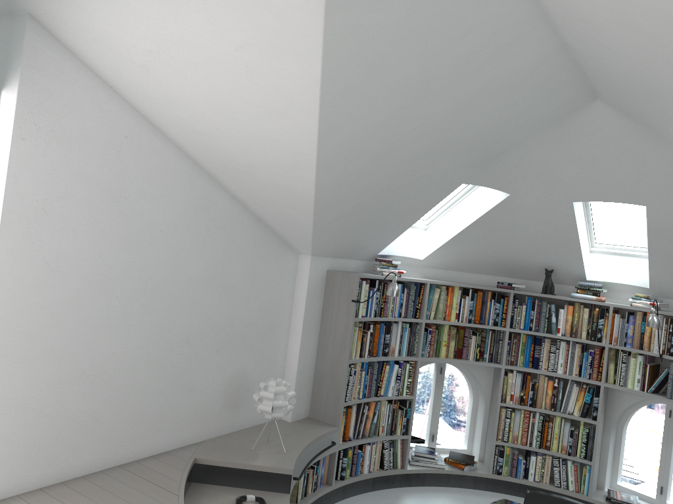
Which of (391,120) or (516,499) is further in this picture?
(516,499)

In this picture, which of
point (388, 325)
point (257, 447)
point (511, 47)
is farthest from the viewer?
point (388, 325)

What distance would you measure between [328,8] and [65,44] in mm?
1749

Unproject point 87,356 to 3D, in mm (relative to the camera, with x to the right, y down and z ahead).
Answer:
(-1508, 736, 3523)

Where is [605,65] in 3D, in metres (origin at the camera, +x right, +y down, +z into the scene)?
(1.43, -0.90, 3.10)

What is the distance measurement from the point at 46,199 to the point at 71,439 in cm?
144

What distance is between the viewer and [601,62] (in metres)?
3.08

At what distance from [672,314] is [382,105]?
150 inches

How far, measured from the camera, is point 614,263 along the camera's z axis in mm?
5835

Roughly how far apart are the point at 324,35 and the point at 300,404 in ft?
12.0

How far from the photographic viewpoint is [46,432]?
3.35 m

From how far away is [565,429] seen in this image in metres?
5.77

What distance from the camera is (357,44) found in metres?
2.56

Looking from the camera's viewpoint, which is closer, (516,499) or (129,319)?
(129,319)

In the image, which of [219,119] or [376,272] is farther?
[376,272]

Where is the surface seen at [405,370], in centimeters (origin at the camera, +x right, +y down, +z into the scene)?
(68, 133, 571)

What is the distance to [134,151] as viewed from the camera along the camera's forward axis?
3667 mm

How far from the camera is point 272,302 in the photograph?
4949 millimetres

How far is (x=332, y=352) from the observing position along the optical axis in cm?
525

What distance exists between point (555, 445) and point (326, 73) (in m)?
4.77

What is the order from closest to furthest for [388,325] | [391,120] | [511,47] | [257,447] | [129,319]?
1. [511,47]
2. [391,120]
3. [129,319]
4. [257,447]
5. [388,325]

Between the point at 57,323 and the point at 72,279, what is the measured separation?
0.27 m

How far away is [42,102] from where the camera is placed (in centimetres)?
315
